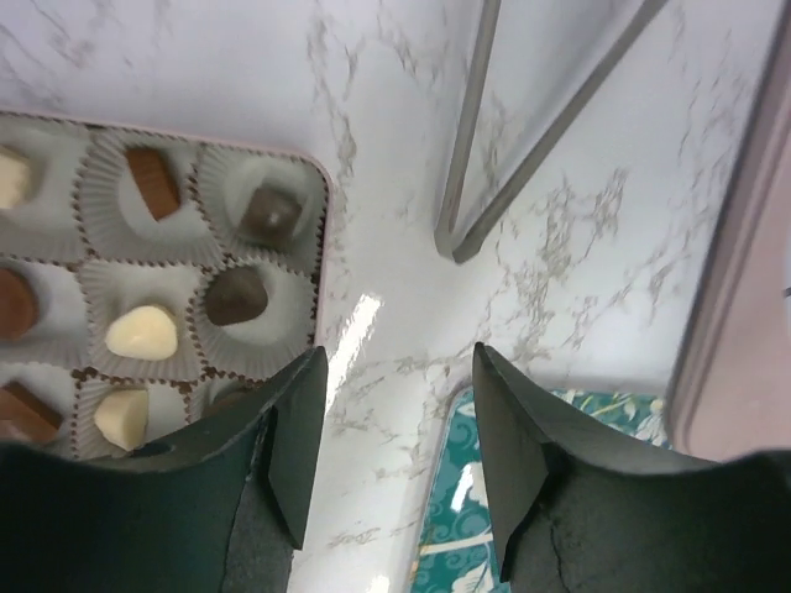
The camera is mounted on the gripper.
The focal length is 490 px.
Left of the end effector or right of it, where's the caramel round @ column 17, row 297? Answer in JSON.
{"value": "left"}

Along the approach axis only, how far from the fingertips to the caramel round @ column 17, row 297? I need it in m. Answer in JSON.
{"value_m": 0.067}

